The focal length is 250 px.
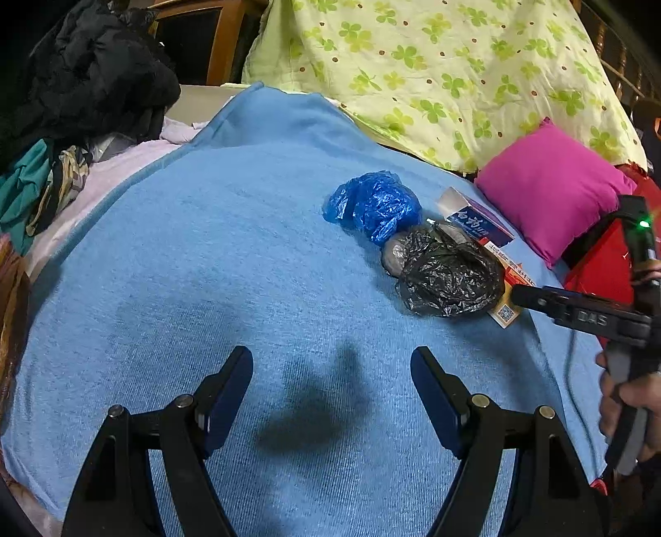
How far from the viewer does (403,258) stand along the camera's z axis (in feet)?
0.684

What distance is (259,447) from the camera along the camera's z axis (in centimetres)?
11.1

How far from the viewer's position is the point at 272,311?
0.171 metres

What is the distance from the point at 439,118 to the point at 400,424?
0.906 m

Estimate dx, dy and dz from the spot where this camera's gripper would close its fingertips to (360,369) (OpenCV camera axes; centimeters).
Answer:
(2.0, 2.1, 2.7)

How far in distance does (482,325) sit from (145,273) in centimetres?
29.9

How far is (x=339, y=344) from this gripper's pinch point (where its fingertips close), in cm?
3.8

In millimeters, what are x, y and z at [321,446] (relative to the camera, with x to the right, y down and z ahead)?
(-4, 90, 120)

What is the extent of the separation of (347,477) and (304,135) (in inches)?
20.50

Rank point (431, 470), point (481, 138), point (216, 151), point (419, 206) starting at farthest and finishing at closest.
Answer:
point (481, 138), point (216, 151), point (419, 206), point (431, 470)

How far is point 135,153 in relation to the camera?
308 mm

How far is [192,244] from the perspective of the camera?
7.55 inches

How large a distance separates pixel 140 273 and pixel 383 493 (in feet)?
0.738

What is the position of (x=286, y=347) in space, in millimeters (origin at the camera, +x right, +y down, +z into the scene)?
(-28, 40, 156)

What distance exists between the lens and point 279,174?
31.7cm

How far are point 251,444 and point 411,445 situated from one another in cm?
9.5

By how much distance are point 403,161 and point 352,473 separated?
1.926 ft

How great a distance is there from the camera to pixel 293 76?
0.665 m

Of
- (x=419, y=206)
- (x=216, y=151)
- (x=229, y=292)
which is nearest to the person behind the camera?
(x=229, y=292)

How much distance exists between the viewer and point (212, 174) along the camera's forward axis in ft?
0.921

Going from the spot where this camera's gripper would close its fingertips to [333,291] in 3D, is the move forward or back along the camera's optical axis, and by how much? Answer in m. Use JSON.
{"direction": "forward", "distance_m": 0.068}

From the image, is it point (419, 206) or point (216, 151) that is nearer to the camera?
point (419, 206)

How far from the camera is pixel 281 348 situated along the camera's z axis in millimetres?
154

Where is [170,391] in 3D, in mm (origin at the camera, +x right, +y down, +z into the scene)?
(-91, 62, 115)

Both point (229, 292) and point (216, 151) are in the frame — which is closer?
point (229, 292)

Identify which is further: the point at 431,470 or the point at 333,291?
the point at 333,291

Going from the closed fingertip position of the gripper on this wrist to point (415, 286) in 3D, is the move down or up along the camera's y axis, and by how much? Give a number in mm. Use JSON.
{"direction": "up", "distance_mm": 33}
